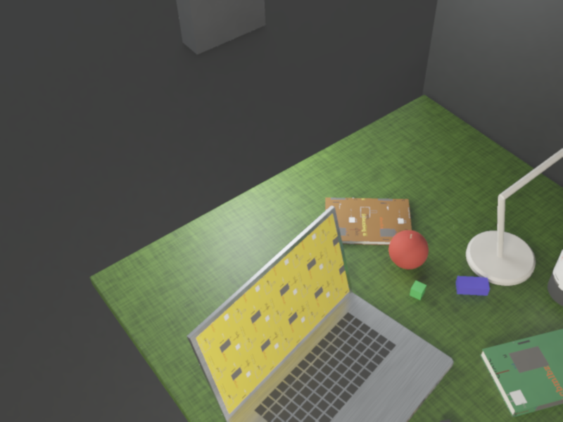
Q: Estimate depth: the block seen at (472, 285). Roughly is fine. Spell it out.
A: One hundred thirty-one centimetres.
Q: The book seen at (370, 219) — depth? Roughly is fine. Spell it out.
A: One hundred forty-four centimetres.
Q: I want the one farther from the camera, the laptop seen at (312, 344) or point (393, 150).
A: Point (393, 150).
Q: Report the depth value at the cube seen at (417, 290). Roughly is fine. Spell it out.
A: One hundred thirty centimetres.
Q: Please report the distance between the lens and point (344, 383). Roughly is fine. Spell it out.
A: One hundred eighteen centimetres.
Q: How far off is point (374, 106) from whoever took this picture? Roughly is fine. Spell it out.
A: Three hundred nine centimetres.
